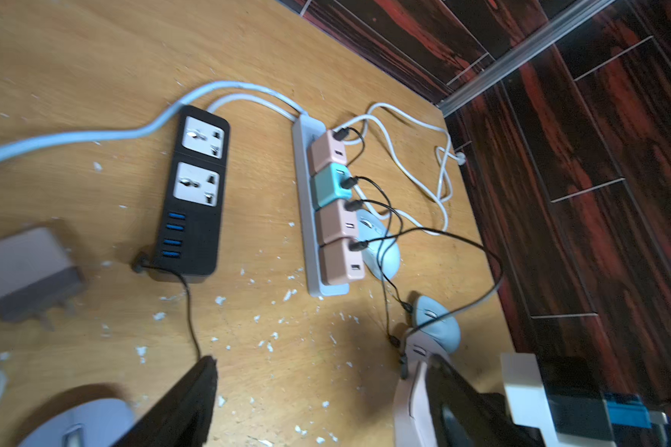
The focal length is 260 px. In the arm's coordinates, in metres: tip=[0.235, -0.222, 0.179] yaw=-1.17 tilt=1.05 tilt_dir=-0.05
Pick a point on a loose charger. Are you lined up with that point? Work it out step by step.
Loose charger: at (21, 271)
Spot straight below the gripper: (196, 356)
Gap right in the image ≈ -0.118 m
Gap up in the image ≈ 0.048 m
Image right, in the arm's axes = (cos(yaw), sin(yaw)) = (cos(-1.17), sin(-1.17)) = (0.390, -0.921)
Image up, in the arm's axes = (-sin(yaw), cos(yaw)) = (0.921, 0.390)
Move = gap right * image right + gap up * image up = -0.118 * (0.390, -0.921) + 0.048 * (0.921, 0.390) = (-0.002, 0.127) m
Goal = tip + move = (0.235, -0.222) + (-0.002, 0.127) = (0.233, -0.095) m
Distance to move = sqrt((-0.002)^2 + 0.127^2) = 0.127 m
Lined up (within 0.02 m)? 0.127 >= 0.02, so no
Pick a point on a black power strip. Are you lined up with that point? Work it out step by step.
Black power strip: at (195, 197)
Spot straight below the gripper: (196, 356)
Gap right in the image ≈ -0.030 m
Gap up in the image ≈ 0.121 m
Image right, in the arm's axes = (cos(yaw), sin(yaw)) = (cos(-1.17), sin(-1.17)) = (0.390, -0.921)
Image up, in the arm's axes = (-sin(yaw), cos(yaw)) = (0.921, 0.390)
Move = gap right * image right + gap up * image up = -0.030 * (0.390, -0.921) + 0.121 * (0.921, 0.390) = (0.100, 0.075) m
Goal = tip + move = (0.235, -0.222) + (0.100, 0.075) = (0.335, -0.147) m
Distance to move = sqrt(0.100^2 + 0.075^2) = 0.125 m
Lined up (within 0.02 m)? 0.125 >= 0.02, so no
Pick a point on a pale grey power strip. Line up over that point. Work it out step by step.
Pale grey power strip: at (305, 228)
Spot straight below the gripper: (196, 356)
Gap right in the image ≈ 0.100 m
Gap up in the image ≈ 0.131 m
Image right, in the arm's axes = (cos(yaw), sin(yaw)) = (cos(-1.17), sin(-1.17)) = (0.390, -0.921)
Image up, in the arm's axes = (-sin(yaw), cos(yaw)) = (0.921, 0.390)
Move = gap right * image right + gap up * image up = 0.100 * (0.390, -0.921) + 0.131 * (0.921, 0.390) = (0.160, -0.041) m
Goal = tip + move = (0.235, -0.222) + (0.160, -0.041) = (0.395, -0.263) m
Distance to move = sqrt(0.160^2 + (-0.041)^2) = 0.165 m
Already lined up (within 0.02 m)? 0.165 >= 0.02, so no
